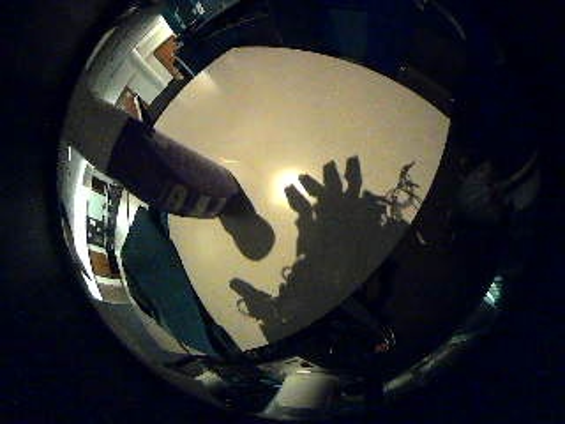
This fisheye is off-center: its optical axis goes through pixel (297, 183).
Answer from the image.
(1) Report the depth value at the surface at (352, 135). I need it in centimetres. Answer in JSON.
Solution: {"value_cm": 16.2}
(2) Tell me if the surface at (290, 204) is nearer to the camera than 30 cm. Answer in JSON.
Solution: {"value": true}
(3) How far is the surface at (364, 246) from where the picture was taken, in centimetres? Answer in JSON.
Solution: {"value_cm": 11.9}
